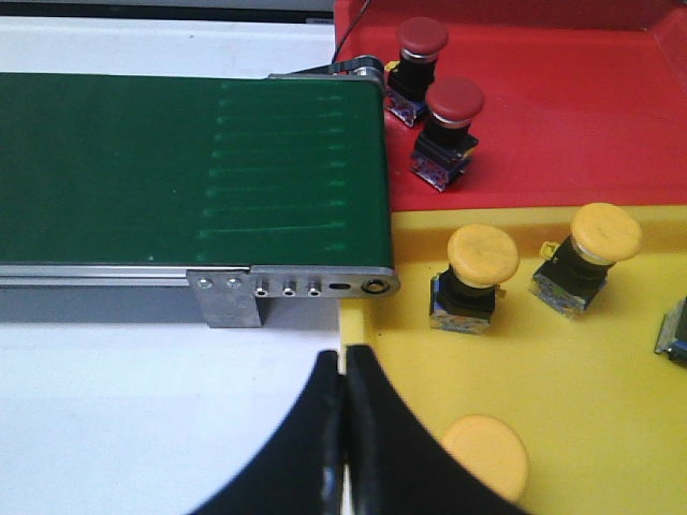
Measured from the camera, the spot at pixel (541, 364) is 32.7 centimeters away.
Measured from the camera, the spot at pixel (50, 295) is 34.9 centimeters away.
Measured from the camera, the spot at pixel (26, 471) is 28.9 centimeters away.
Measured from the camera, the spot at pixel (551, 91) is 46.8 centimeters away.
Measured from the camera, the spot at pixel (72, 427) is 30.3 centimeters away.
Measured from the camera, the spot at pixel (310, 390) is 9.3 centimeters away.
